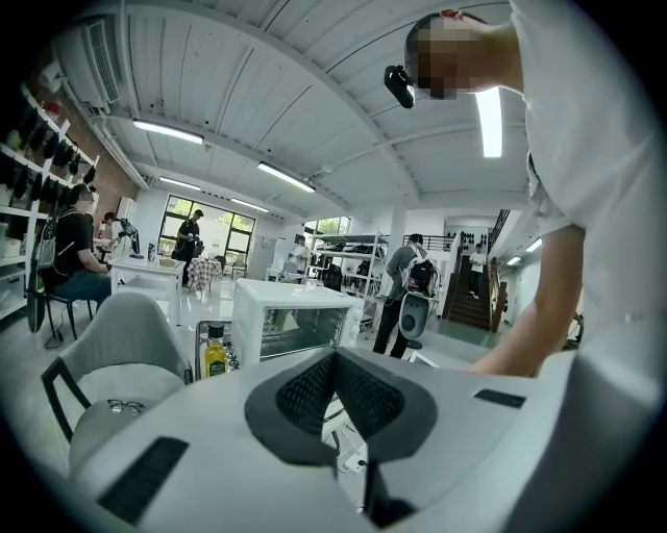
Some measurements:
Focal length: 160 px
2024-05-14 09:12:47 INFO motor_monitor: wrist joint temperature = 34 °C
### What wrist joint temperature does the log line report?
The log line reports a wrist joint temperature of 34 °C.

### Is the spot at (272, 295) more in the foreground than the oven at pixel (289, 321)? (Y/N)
Y

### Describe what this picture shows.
A fisheye view from a gripper shows a bright white workshop with several people, a grey chair, shelves, a staircase and a white box-shaped appliance with a glass front.

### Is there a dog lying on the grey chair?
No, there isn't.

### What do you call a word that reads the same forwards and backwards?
A palindrome.

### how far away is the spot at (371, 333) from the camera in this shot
2.86 meters

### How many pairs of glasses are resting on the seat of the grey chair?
One pair.

